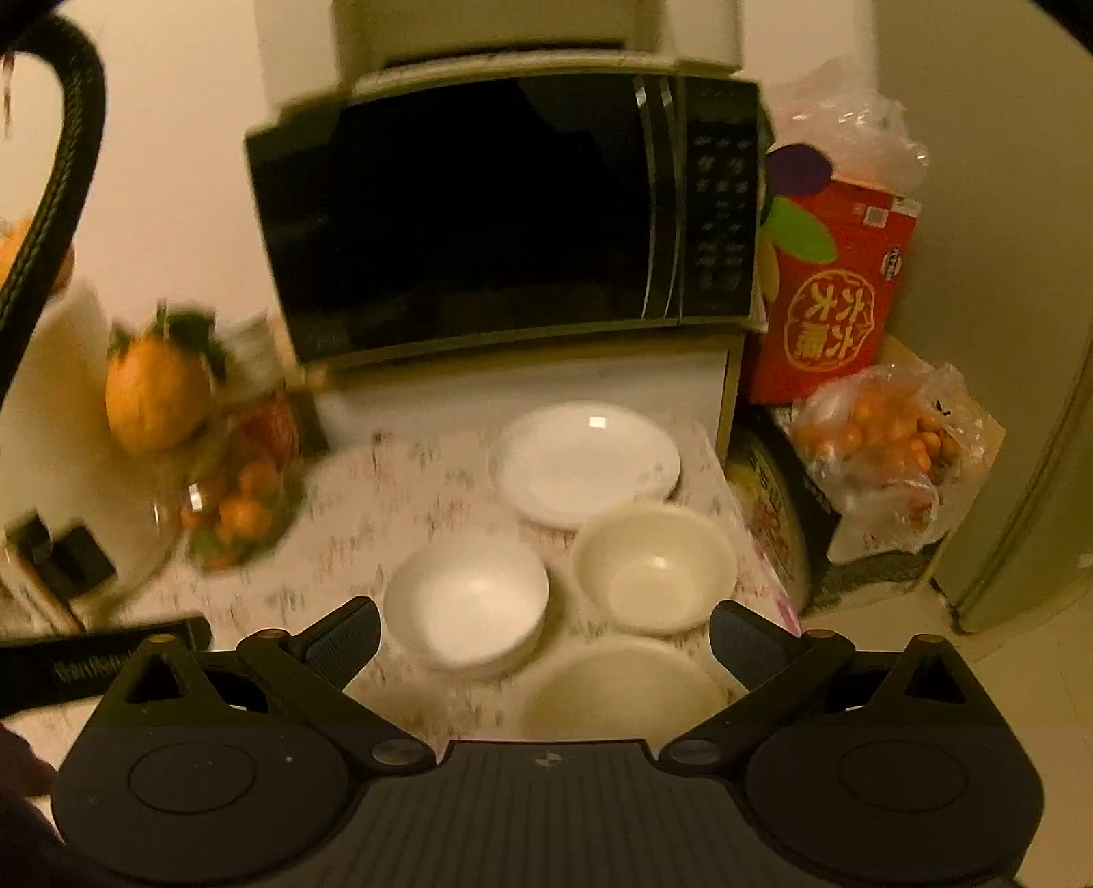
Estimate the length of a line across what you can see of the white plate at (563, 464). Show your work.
Physical span ~ 15.5 cm
Opposite edges: (500, 489), (665, 432)
Span in the image = sqrt((665 - 500)**2 + (489 - 432)**2) = 175 px
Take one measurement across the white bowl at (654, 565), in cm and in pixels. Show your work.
Physical span ~ 9.5 cm
Opposite edges: (605, 613), (703, 516)
Span in the image = sqrt((703 - 605)**2 + (613 - 516)**2) = 138 px
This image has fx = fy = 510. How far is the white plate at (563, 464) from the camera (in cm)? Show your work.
Distance = focal length * physical span / span in the image = 510 * 15.5 / 175 = 45.2 cm
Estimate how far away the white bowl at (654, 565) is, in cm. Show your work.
Distance = focal length * physical span / span in the image = 510 * 9.5 / 138 = 35.1 cm
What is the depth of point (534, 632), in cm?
28.4
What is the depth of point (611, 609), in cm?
32.6
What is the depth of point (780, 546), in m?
0.668
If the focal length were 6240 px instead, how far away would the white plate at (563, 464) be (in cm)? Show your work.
Distance = focal length * physical span / span in the image = 6240 * 15.5 / 175 = 552.7 cm
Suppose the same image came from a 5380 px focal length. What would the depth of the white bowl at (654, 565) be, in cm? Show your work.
Distance = focal length * physical span / span in the image = 5380 * 9.5 / 138 = 370.4 cm
